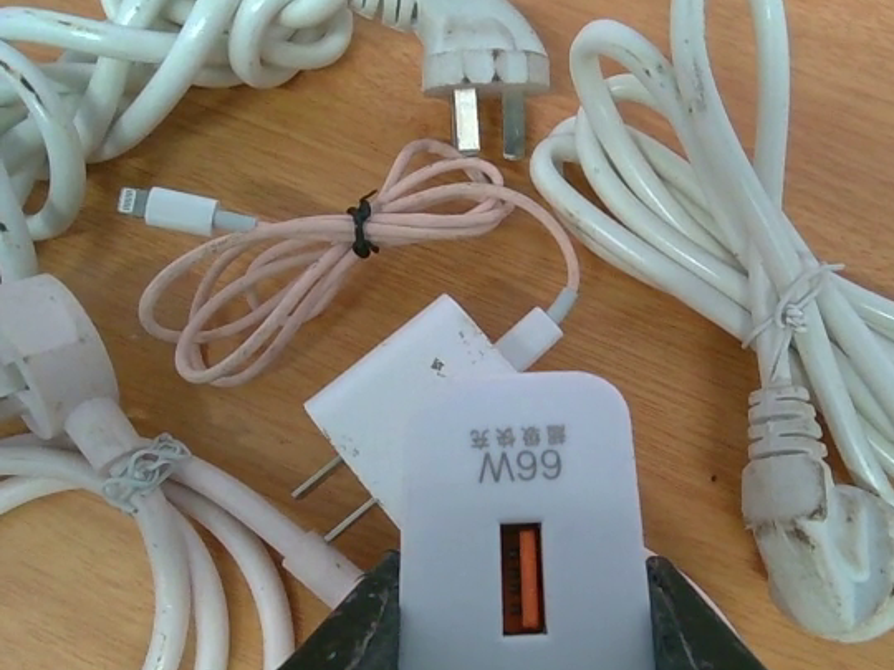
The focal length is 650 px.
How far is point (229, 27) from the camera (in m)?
0.16
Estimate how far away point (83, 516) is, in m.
0.16
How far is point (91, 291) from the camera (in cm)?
17.4
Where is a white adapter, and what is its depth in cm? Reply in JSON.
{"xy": [527, 652], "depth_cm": 7.0}
